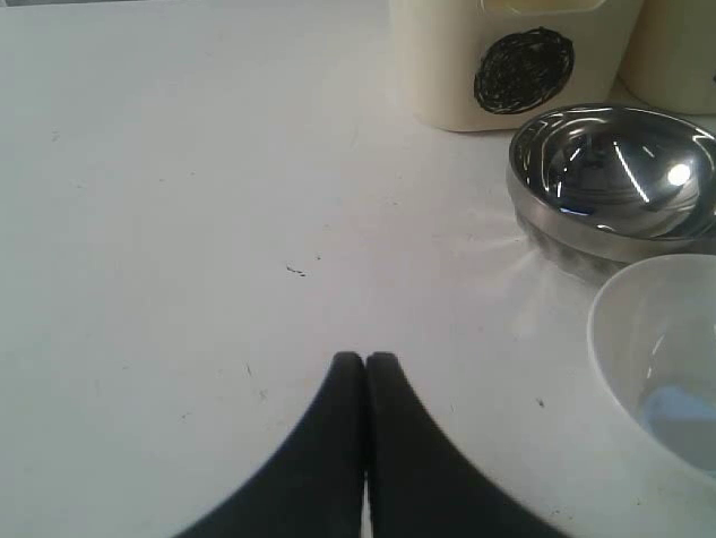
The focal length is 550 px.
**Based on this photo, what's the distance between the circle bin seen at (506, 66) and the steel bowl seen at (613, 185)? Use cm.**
Best guess: 10.0 centimeters.

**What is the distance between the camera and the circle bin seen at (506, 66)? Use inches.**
The circle bin seen at (506, 66) sits about 13.5 inches away.

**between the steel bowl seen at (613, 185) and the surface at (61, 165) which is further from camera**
It's the surface at (61, 165).

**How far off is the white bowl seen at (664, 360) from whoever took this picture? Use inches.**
Estimated at 9.6 inches.

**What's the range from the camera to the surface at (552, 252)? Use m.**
The camera is 0.296 meters from the surface at (552, 252).

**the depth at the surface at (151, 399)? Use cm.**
Roughly 24.4 centimeters from the viewpoint.

